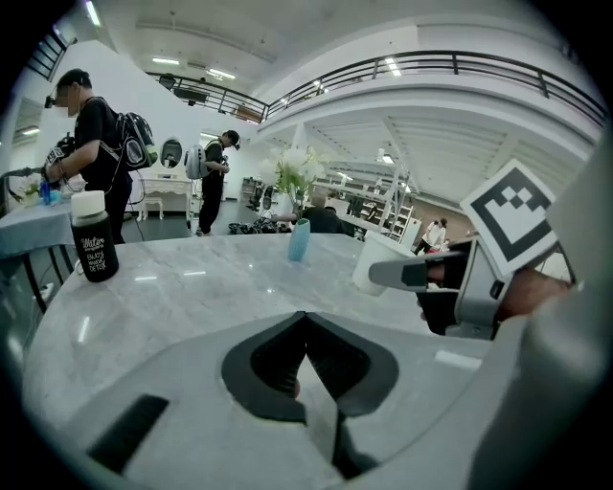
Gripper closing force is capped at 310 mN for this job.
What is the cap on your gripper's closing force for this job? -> 310 mN
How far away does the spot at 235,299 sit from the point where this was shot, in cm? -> 23.5
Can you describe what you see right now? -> I see a marbled table with a bottle, a vase of flowers and a white cup near a second gripper, with people standing in a large white room that has a railed balcony.
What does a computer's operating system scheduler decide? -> Which task runs on the processor next.
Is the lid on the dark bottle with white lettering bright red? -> No, the lid is white.
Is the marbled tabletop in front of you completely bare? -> No, there are things on it.
